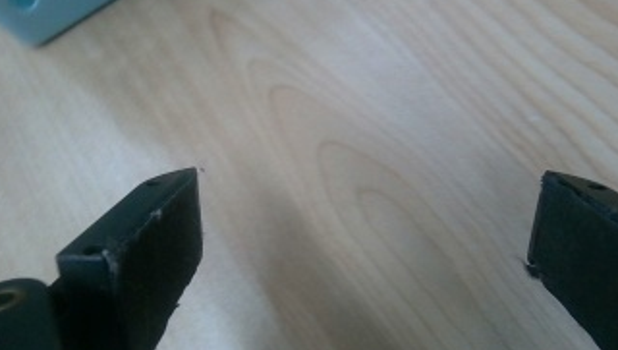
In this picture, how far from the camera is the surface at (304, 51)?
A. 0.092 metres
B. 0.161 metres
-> B
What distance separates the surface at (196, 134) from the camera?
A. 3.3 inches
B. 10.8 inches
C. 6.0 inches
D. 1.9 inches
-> C
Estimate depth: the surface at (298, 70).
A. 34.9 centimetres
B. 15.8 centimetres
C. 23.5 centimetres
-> B
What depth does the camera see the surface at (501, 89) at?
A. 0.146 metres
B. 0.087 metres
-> A
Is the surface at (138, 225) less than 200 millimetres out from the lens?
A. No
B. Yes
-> B
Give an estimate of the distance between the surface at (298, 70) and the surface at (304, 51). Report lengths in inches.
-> 0.4 inches
